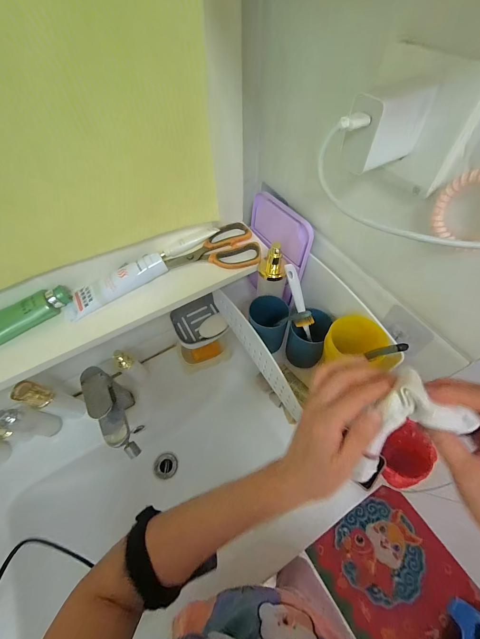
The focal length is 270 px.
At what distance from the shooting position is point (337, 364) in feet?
0.884

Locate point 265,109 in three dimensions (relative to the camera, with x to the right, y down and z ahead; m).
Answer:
(0.036, -0.298, 0.380)

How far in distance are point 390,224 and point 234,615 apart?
52.7cm

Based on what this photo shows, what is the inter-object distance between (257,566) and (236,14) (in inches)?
31.60

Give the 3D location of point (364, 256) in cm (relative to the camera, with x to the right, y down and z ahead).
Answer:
(15.5, -7.8, 33.3)

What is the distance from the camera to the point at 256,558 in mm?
499

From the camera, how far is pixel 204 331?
1.936ft

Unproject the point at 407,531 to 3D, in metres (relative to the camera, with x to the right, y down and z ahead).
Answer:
(0.658, 0.836, 1.055)

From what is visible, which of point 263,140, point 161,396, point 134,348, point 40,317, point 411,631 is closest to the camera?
point 40,317

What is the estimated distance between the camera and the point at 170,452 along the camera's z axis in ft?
2.391

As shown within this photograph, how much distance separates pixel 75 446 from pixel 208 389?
0.338 meters

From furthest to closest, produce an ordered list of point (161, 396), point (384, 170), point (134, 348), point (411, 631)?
point (411, 631) → point (161, 396) → point (134, 348) → point (384, 170)

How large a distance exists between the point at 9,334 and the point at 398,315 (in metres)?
0.504

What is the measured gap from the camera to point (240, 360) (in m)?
0.793

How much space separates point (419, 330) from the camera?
30.9cm

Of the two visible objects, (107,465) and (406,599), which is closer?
(107,465)

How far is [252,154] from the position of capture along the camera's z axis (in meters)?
0.418

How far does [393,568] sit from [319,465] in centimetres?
122.7

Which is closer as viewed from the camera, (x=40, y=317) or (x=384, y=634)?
(x=40, y=317)

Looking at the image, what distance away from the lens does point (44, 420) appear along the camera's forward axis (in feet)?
1.841

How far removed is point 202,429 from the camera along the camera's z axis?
770 millimetres

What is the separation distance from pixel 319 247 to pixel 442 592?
4.345ft

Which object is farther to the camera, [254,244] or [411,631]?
[411,631]
